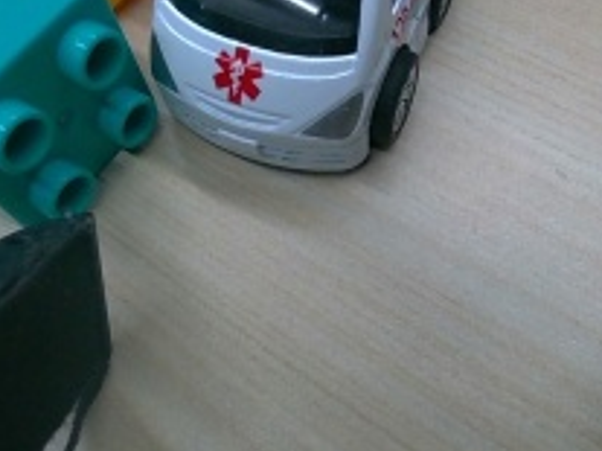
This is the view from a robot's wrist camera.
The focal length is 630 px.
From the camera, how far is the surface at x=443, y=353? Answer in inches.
3.8

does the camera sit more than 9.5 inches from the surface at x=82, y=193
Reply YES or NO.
NO

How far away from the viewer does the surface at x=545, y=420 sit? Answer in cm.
9.1

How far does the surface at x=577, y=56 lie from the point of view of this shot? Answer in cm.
11.7

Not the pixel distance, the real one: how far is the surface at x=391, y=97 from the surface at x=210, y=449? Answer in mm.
60

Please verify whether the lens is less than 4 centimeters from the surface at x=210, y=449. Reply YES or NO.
NO

